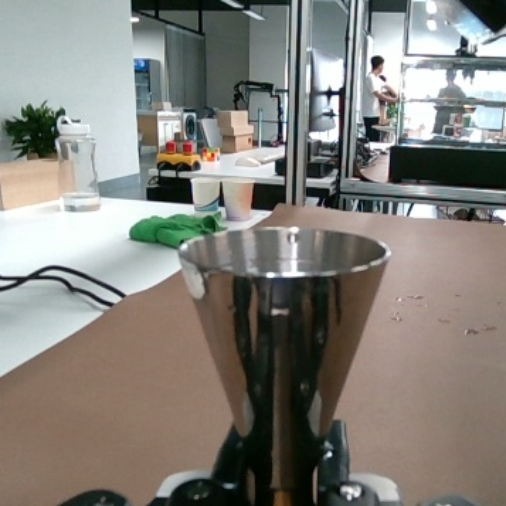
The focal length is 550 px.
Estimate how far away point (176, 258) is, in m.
0.919
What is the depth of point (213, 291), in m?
0.117
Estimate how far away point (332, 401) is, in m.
0.132
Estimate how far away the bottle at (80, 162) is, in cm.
121.0
